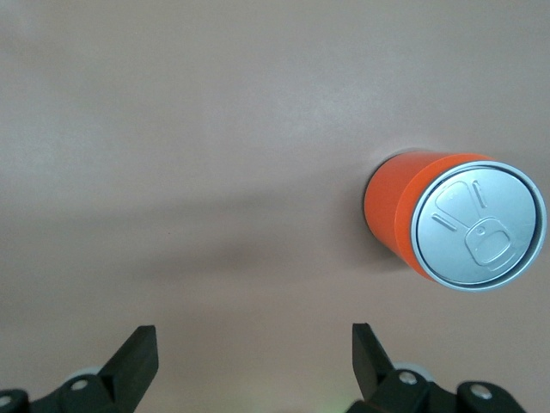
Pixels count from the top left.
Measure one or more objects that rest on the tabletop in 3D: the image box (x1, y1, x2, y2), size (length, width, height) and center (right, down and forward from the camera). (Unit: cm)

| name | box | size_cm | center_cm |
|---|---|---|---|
| orange soda can | [364, 151, 547, 291] | [18.0, 16.1, 20.5] | [24.4, 0.6, 50.2] |

